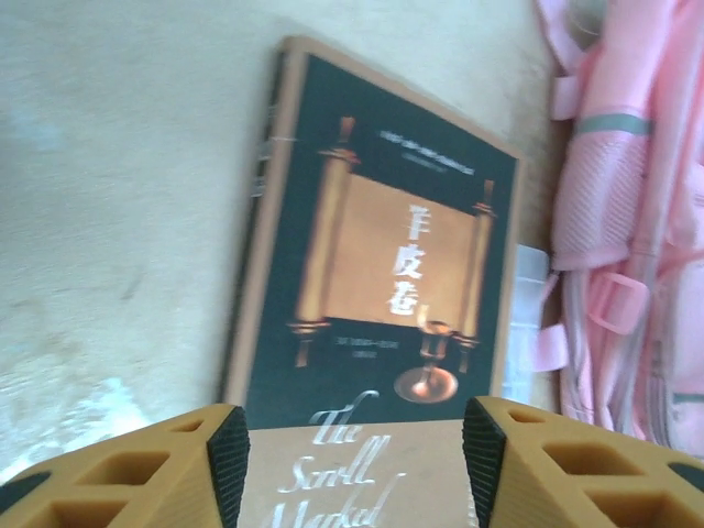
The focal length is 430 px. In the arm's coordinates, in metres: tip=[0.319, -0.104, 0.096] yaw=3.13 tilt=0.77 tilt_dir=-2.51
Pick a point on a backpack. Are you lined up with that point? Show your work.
Backpack: at (627, 210)
Where the gripper would land if lowered vertically: (225, 356)
Offset right in the image ≈ 0.223 m
Offset up in the image ≈ 0.061 m
Image right, in the arm's axes = (cos(yaw), sin(yaw)) = (cos(3.13), sin(3.13)) = (-1.000, 0.012)
Image up, in the arm's axes = (-sin(yaw), cos(yaw)) = (-0.012, -1.000)
Move = offset right · image right + offset up · image up = 0.223 · (-1.000, 0.012) + 0.061 · (-0.012, -1.000) = (-0.224, -0.058) m
Goal = tip + move = (0.319, -0.104) + (-0.224, -0.058) = (0.095, -0.162) m
Distance to move = √((-0.224)² + (-0.058)²) = 0.231 m
Lined up (within 0.02 m)? 0.231 ≥ 0.02, so no
